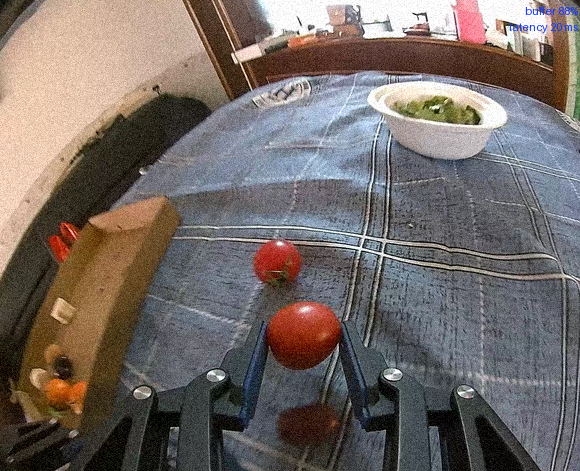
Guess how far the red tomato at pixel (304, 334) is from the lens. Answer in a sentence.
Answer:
Judging by eye, the red tomato at pixel (304, 334) is 10.1 cm from the camera.
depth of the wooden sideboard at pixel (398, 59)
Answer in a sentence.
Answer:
Judging by eye, the wooden sideboard at pixel (398, 59) is 53.9 cm from the camera.
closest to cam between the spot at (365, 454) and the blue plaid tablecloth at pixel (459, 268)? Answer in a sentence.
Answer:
Comparing the spot at (365, 454) and the blue plaid tablecloth at pixel (459, 268), the smaller distance from the camera belongs to the spot at (365, 454).
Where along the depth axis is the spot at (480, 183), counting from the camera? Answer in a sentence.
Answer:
The camera sees the spot at (480, 183) at a depth of 17.9 cm.
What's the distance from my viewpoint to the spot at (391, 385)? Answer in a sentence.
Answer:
The range from the camera to the spot at (391, 385) is 6.6 cm.
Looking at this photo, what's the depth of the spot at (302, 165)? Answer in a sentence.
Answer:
The spot at (302, 165) lies at roughly 26.4 cm from the camera.
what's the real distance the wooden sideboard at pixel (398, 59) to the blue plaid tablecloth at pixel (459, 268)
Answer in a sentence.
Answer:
The 3D distance between the wooden sideboard at pixel (398, 59) and the blue plaid tablecloth at pixel (459, 268) comes to 69.0 cm.
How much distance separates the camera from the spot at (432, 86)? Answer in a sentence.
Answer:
From the lens, the spot at (432, 86) is about 23.7 cm away.
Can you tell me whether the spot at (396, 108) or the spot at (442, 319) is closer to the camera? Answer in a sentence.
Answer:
Weighing the spot at (396, 108) against the spot at (442, 319) for camera distance, the nearer is the spot at (442, 319).
